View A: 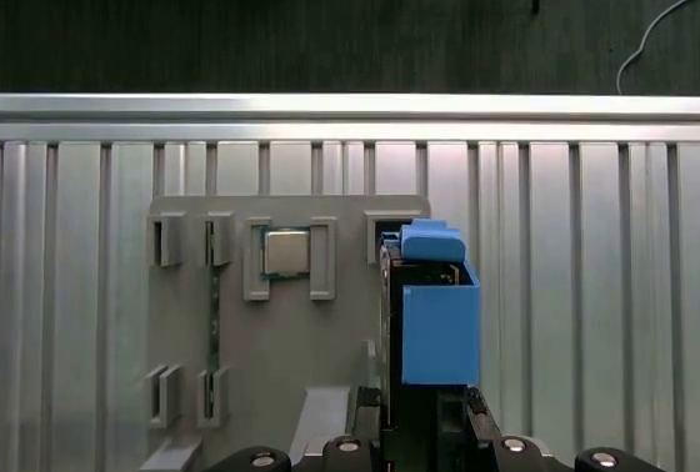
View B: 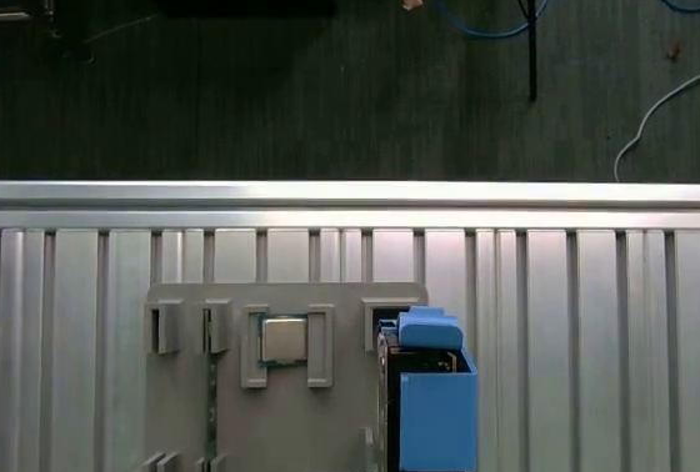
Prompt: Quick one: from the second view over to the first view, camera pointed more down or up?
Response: down

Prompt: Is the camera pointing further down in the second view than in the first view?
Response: no

